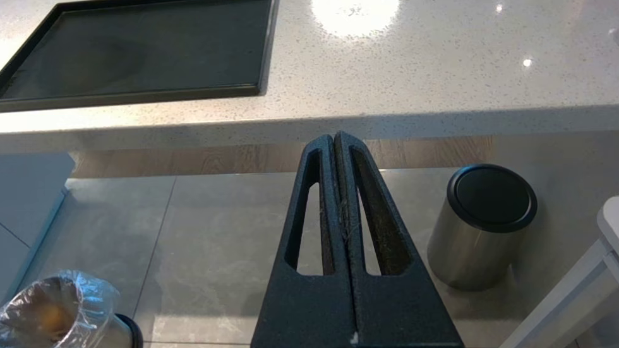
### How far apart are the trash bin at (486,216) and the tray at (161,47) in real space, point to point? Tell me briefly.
77.2 cm or so.

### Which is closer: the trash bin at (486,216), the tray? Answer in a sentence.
The tray is nearer.

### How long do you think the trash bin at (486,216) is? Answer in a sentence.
My estimate is 35.2 cm.

